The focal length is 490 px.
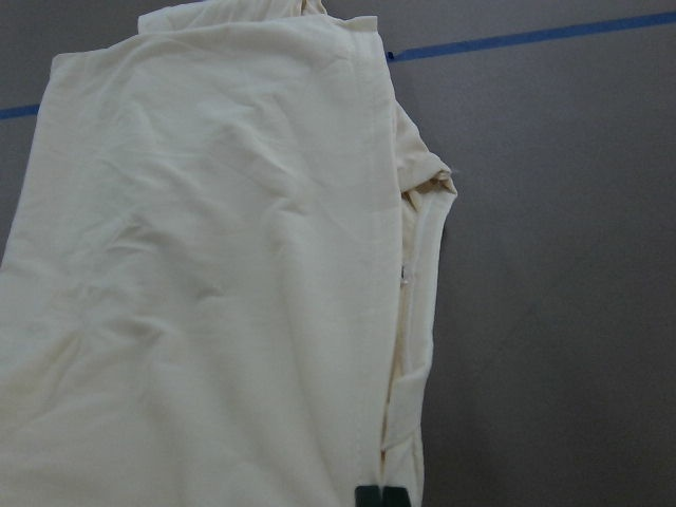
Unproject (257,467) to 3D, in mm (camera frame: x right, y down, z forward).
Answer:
(-41, 107, 242)

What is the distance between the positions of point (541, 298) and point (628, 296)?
5.0 centimetres

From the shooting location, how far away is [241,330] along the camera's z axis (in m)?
0.281

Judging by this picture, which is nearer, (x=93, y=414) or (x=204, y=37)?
(x=93, y=414)

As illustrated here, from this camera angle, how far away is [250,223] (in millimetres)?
306

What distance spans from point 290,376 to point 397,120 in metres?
0.184

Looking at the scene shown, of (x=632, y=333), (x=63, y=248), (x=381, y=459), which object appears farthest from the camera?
(x=63, y=248)

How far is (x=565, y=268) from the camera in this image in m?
0.294

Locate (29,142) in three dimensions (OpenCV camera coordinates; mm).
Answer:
(-239, -85, 375)

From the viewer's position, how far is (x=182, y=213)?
1.047ft

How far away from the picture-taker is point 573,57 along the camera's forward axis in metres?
0.350

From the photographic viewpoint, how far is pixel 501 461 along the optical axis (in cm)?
25.9

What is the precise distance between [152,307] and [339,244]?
12.2 centimetres

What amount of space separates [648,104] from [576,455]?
0.236 metres

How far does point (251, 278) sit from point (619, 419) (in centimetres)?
21.8

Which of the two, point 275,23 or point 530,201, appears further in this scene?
point 275,23

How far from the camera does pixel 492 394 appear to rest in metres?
0.271

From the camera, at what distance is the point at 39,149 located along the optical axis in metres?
0.363

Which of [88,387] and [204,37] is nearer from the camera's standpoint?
[88,387]

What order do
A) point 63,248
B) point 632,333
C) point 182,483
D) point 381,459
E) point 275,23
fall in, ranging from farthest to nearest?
point 275,23 > point 63,248 > point 632,333 > point 182,483 > point 381,459

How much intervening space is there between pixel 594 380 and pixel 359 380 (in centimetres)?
13.4

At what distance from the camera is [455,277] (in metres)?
0.300

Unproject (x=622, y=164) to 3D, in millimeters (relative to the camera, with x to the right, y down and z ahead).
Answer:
(183, -57, 316)
